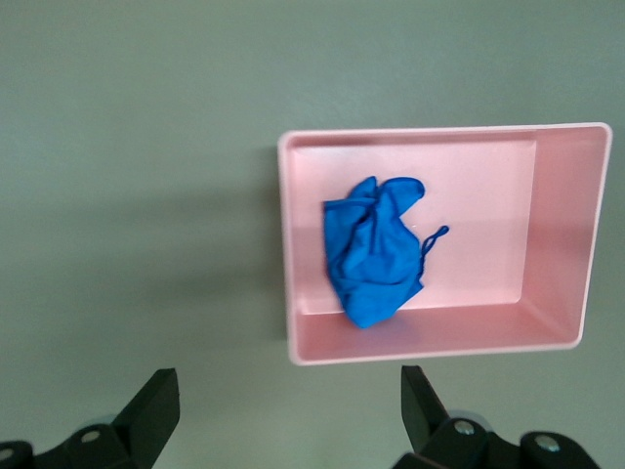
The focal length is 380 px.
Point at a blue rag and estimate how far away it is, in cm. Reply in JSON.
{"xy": [376, 258], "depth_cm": 44.5}
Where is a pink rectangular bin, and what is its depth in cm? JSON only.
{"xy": [518, 191], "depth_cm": 46.5}
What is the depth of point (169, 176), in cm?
43.9
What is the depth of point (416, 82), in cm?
42.8
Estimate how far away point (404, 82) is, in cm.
42.8
